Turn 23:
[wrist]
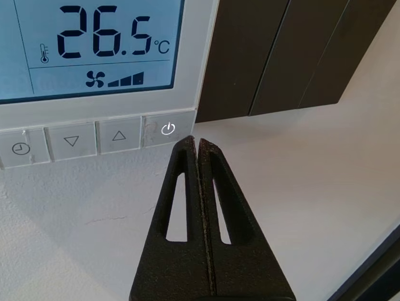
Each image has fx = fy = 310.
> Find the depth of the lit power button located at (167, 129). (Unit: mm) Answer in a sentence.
The camera sees the lit power button located at (167, 129) at a depth of 115 mm.
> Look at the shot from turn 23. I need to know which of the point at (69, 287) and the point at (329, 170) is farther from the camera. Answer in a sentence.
Of the pair the point at (69, 287) and the point at (329, 170), the one farther out is the point at (329, 170).
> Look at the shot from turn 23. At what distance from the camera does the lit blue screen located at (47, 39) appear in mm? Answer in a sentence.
Seen from the camera, the lit blue screen located at (47, 39) lies at a depth of 80 mm.
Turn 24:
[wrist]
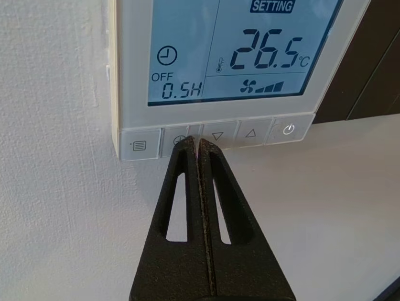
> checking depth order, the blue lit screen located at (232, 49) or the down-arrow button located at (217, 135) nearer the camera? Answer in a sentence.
Of the blue lit screen located at (232, 49) and the down-arrow button located at (217, 135), the shallower in depth is the blue lit screen.
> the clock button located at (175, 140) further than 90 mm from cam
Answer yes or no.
yes
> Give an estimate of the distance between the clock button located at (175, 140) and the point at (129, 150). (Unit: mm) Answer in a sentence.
In the real scene, the clock button located at (175, 140) and the point at (129, 150) are separated by 18 mm, point to point.
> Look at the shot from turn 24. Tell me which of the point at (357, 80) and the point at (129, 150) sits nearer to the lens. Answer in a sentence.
Of the two, the point at (357, 80) and the point at (129, 150), the one nearest the camera is the point at (129, 150).
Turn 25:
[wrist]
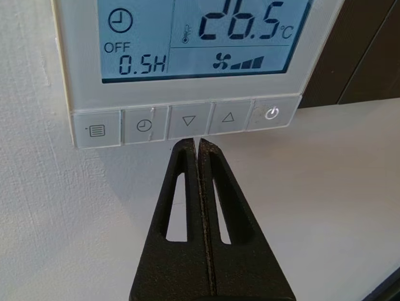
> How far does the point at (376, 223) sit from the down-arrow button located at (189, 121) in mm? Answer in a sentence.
distance from the down-arrow button located at (189, 121) to the point at (376, 223) is roughly 266 mm
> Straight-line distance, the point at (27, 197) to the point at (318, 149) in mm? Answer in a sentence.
As the crow flies, the point at (27, 197) to the point at (318, 149) is 156 mm.
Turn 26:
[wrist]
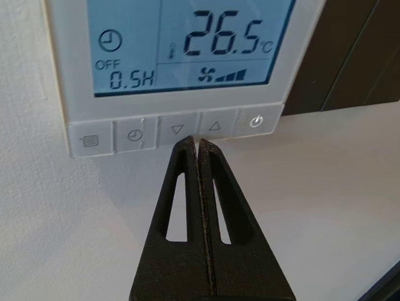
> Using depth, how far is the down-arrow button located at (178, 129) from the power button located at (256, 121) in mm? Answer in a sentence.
Measured point to point, the down-arrow button located at (178, 129) and the power button located at (256, 121) are 34 mm apart.
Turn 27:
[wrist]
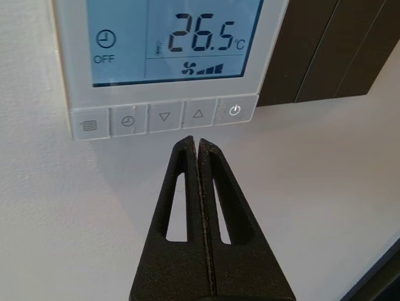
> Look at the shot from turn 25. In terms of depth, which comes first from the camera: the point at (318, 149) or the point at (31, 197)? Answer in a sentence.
Out of the point at (318, 149) and the point at (31, 197), closest to the camera is the point at (31, 197).
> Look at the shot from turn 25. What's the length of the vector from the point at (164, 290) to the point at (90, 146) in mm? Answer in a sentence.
The point at (90, 146) lies at a distance from the point at (164, 290) of about 57 mm.
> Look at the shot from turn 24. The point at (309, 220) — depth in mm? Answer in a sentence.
As far as I can tell, the point at (309, 220) is 249 mm from the camera.
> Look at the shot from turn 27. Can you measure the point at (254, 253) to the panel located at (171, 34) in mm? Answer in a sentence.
The point at (254, 253) and the panel located at (171, 34) sit about 81 mm from each other.
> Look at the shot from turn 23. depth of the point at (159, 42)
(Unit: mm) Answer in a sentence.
The point at (159, 42) is at a depth of 93 mm.
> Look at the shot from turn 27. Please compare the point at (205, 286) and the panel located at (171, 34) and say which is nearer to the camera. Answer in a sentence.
In the comparison between the point at (205, 286) and the panel located at (171, 34), the closer to the camera is the point at (205, 286).
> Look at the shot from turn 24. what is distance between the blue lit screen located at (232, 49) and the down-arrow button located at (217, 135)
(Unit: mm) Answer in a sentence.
In the real scene, the blue lit screen located at (232, 49) and the down-arrow button located at (217, 135) are separated by 35 mm, point to point.
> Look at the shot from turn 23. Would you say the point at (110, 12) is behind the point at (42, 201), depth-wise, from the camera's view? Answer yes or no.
no
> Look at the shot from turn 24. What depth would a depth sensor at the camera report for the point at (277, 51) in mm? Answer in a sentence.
The range from the camera to the point at (277, 51) is 113 mm.
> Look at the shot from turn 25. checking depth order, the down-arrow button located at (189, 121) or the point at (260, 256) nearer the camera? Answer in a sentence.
The nearer to the camera, of the down-arrow button located at (189, 121) and the point at (260, 256), is the point at (260, 256).
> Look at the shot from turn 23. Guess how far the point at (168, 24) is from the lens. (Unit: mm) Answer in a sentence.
From where the picture was taken, the point at (168, 24) is about 90 mm away.
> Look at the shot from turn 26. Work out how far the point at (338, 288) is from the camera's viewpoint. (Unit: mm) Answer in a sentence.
In camera coordinates, the point at (338, 288) has a depth of 432 mm.
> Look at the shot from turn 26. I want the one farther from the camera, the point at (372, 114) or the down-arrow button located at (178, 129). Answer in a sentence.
Between the point at (372, 114) and the down-arrow button located at (178, 129), the object deeper in the scene is the point at (372, 114).
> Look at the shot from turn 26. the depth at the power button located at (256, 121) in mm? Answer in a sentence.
The power button located at (256, 121) lies at roughly 131 mm from the camera.
